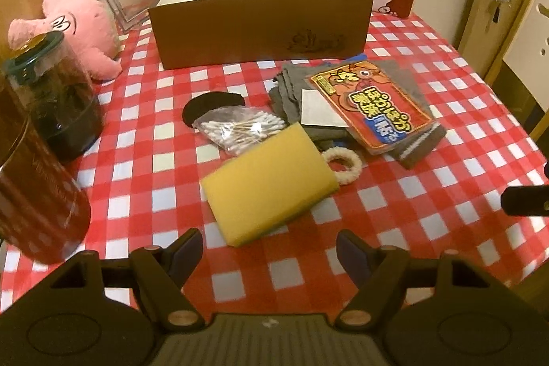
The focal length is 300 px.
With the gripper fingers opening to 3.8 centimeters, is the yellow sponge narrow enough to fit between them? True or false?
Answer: false
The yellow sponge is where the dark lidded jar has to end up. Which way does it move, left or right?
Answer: right
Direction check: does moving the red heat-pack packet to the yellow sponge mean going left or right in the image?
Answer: left
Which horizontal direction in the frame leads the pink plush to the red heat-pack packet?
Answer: right
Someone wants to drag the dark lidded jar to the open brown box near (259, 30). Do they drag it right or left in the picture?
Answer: right
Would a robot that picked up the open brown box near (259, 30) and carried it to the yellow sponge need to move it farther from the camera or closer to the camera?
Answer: closer
